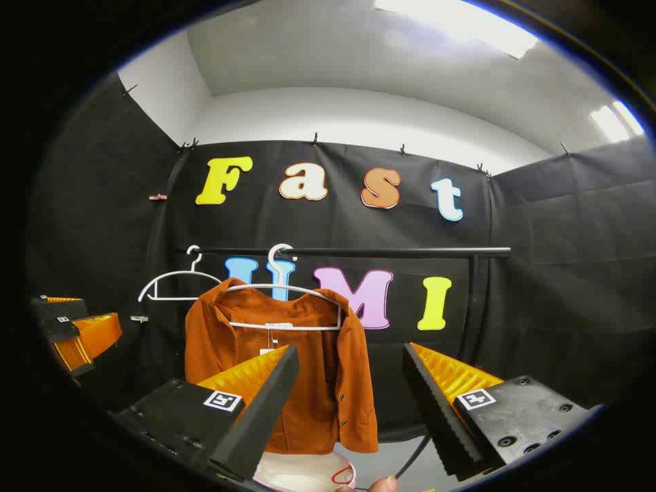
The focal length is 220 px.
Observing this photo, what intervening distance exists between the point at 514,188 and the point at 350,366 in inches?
55.68

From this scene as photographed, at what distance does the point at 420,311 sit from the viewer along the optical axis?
0.941 meters

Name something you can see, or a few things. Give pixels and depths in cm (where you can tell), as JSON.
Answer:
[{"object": "rust-orange corduroy jacket", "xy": [320, 369], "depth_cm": 44.2}, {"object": "pale laundry hamper", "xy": [303, 471]}, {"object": "white hanger", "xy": [281, 285]}, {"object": "black rail", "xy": [354, 252], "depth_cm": 36.7}]

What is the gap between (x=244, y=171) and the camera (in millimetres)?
1072

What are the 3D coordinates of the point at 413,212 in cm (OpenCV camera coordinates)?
(43.3, -20.0, 105.2)

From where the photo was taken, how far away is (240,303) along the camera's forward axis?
0.427 meters

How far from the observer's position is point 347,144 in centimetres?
116.9

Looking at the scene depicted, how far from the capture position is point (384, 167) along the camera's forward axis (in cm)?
111.8

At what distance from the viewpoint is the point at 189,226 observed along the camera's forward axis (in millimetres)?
986

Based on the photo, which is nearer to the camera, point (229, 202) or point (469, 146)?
point (229, 202)

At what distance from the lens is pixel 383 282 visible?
97.1cm

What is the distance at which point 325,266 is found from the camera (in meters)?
0.989

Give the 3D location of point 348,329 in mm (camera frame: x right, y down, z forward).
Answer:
(37, 190, 408)

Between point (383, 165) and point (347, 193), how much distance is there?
0.295 meters

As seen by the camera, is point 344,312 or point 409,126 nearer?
point 344,312

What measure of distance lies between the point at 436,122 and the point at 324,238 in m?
1.447

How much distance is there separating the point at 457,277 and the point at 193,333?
44.61 inches

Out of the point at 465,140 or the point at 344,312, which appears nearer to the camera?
the point at 344,312
